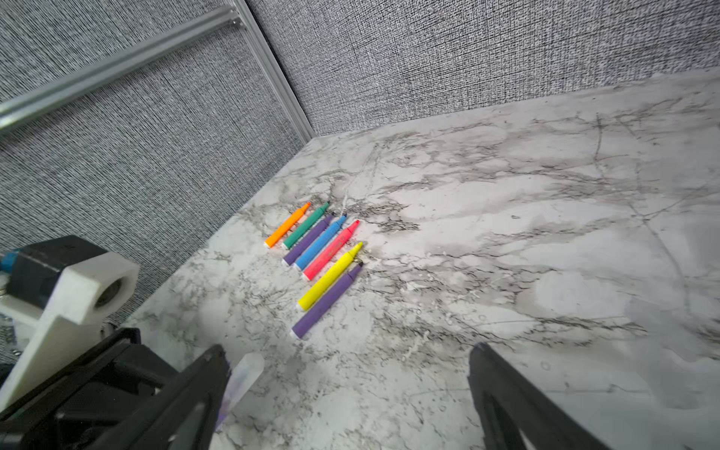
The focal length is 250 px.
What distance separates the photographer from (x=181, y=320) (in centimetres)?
44.9

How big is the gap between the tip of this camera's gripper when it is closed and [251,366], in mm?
100

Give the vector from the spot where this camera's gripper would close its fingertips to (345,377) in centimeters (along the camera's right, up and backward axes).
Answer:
(-0.6, -9.7, -15.5)

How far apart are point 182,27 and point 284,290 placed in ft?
2.185

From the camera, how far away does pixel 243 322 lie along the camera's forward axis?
37.3 cm

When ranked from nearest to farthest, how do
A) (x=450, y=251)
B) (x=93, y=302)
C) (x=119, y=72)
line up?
(x=93, y=302) → (x=450, y=251) → (x=119, y=72)

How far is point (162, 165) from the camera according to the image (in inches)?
24.89

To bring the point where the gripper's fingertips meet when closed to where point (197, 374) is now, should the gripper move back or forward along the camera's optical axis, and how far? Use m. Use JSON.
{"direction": "back", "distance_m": 0.017}

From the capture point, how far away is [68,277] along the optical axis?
0.136 meters

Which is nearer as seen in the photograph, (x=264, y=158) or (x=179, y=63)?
(x=179, y=63)

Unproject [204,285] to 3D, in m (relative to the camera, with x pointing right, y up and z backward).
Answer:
(-0.289, -0.124, -0.498)

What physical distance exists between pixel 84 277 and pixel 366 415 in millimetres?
222

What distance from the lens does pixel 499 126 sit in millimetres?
428

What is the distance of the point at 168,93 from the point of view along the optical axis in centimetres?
62.9

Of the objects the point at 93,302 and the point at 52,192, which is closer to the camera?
the point at 93,302

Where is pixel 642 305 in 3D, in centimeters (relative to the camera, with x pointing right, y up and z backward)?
(22.0, -6.2, -19.0)

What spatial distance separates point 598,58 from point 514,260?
384 mm

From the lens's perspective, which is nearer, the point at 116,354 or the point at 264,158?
the point at 116,354

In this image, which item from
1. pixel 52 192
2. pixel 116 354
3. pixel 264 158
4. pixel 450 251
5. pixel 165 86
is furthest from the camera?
pixel 264 158

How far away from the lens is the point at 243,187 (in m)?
0.785

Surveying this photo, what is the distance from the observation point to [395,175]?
1.535 feet

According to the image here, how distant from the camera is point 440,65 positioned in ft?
1.784

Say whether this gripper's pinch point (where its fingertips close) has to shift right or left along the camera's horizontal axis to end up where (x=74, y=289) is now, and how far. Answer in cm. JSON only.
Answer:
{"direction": "left", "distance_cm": 15.1}

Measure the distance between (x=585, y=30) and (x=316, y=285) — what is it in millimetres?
548

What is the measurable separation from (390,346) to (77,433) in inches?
8.73

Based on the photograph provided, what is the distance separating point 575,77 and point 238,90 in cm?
79.6

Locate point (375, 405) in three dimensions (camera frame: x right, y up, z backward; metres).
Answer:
(0.022, -0.154, -0.222)
